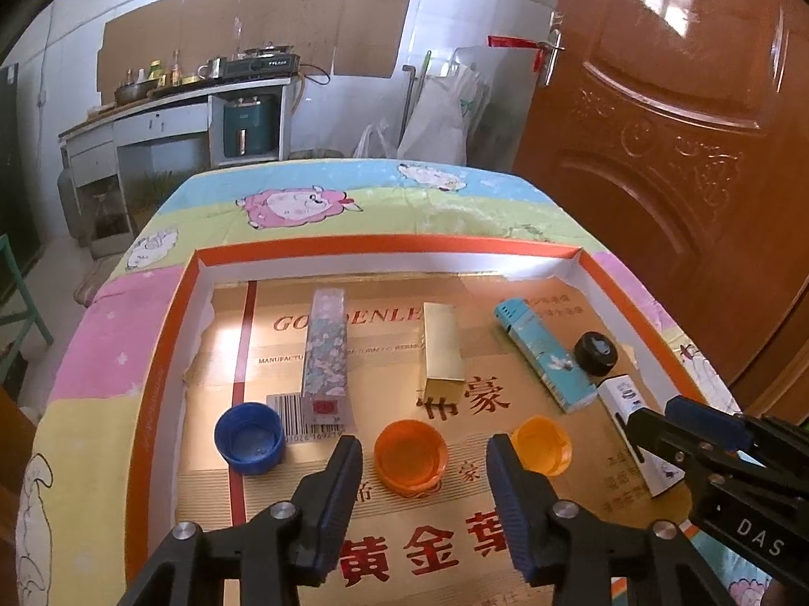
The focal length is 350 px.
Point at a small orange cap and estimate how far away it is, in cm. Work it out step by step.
Pixel: (409, 449)
Endpoints: (376, 440), (442, 473)
Span in pixels = √((442 - 376)² + (473 - 440)²) = 74 px
True span ≈ 3.0 cm
Depth = focal length · true span / span in pixels = 350 · 3.0 / 74 = 14.2 cm
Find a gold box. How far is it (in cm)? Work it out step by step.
Pixel: (441, 355)
Endpoints: (422, 352), (460, 353)
Span in pixels = √((460 - 422)² + (353 - 352)²) = 38 px
True span ≈ 1.9 cm
Depth = focal length · true span / span in pixels = 350 · 1.9 / 38 = 17.5 cm
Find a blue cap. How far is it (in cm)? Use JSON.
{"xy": [250, 439], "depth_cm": 13.0}
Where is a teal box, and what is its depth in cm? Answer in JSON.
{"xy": [572, 388], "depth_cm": 17.5}
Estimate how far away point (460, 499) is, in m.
0.138
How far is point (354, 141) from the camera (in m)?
1.603
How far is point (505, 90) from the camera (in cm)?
117.5
